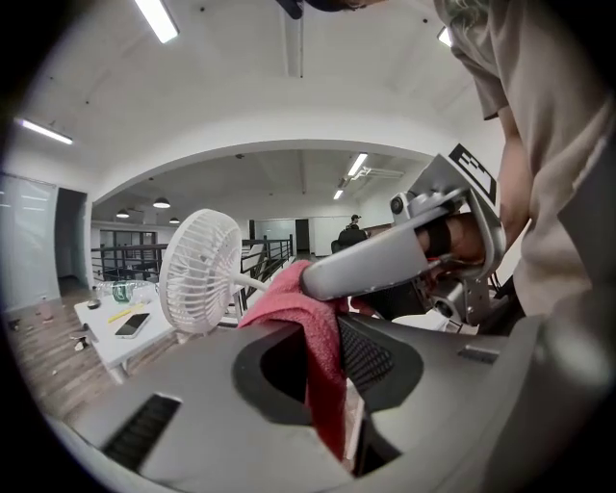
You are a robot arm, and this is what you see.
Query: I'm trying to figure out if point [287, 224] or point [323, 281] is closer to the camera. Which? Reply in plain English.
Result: It's point [323, 281].
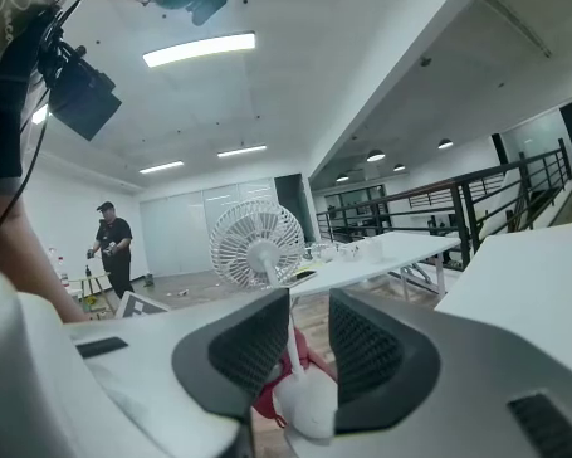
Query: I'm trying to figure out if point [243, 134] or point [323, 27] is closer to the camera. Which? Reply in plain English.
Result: It's point [323, 27].
